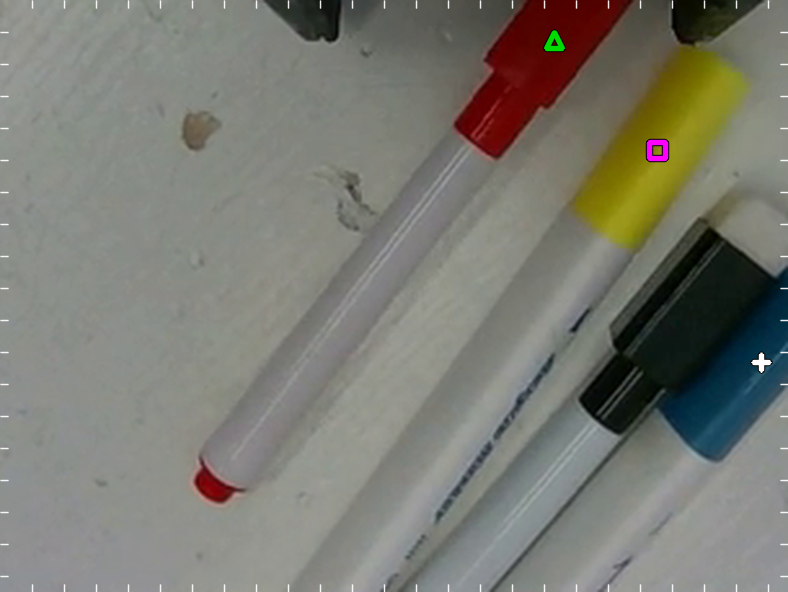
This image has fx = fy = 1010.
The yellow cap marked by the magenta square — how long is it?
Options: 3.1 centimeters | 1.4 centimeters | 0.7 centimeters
3.1 centimeters
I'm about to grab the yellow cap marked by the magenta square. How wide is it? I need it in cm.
1.2 centimeters
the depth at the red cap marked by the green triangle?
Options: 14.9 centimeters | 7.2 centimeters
14.9 centimeters
